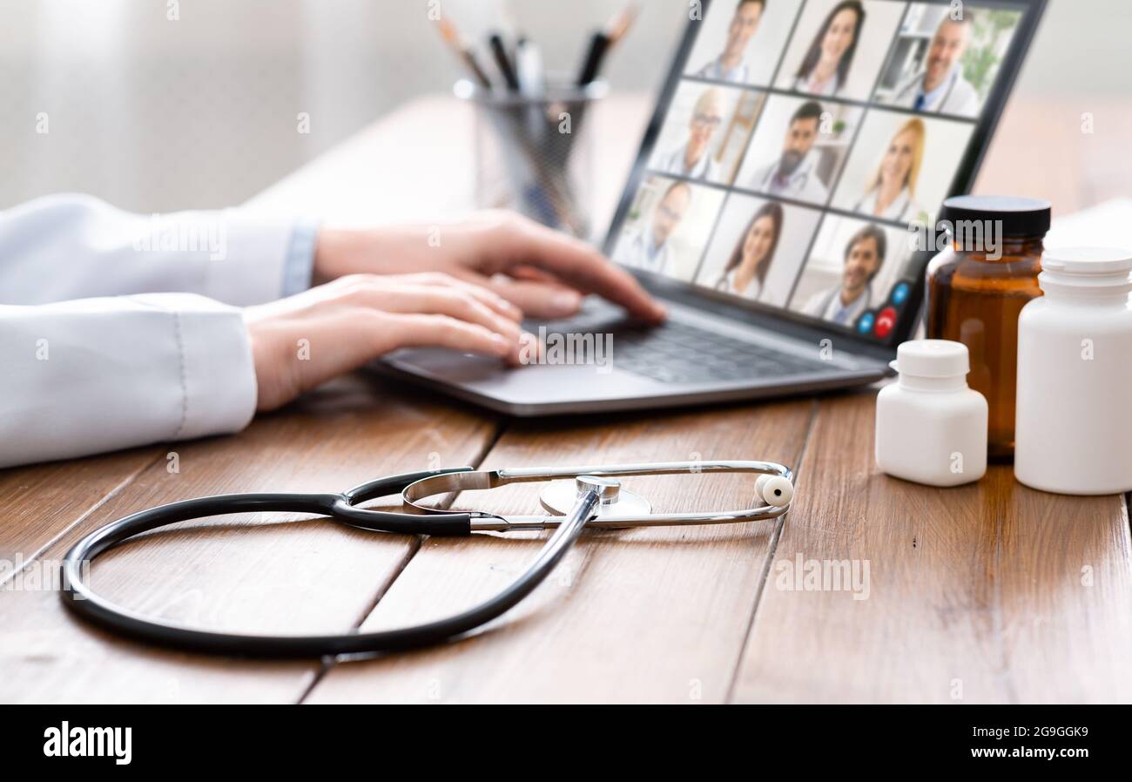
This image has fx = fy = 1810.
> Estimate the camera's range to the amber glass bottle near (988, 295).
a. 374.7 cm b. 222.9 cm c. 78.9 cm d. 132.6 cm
c.
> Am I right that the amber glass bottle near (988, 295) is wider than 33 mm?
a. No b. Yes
b.
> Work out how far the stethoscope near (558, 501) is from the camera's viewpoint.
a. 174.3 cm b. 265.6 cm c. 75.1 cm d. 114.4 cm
c.
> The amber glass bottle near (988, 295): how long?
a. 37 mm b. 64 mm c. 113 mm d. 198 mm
c.
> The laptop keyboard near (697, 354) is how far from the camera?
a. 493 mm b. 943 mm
b.
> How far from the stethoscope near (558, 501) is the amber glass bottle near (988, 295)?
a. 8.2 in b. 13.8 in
a.
